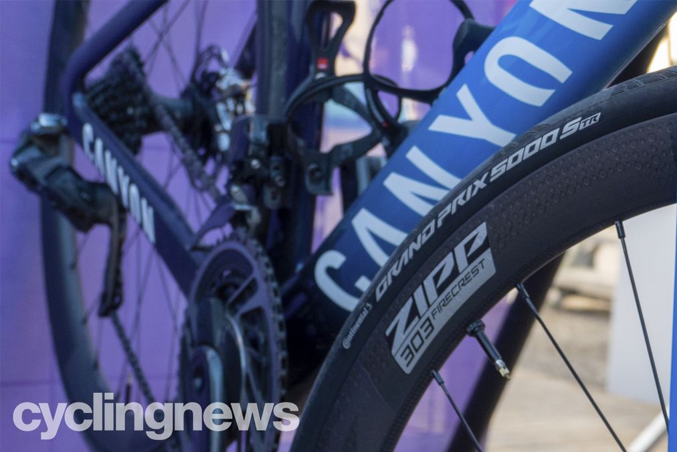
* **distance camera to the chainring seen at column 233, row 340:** 112.5 cm
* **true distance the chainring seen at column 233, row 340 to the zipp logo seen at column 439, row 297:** 27.1 cm
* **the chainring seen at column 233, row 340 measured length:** 19.1 cm
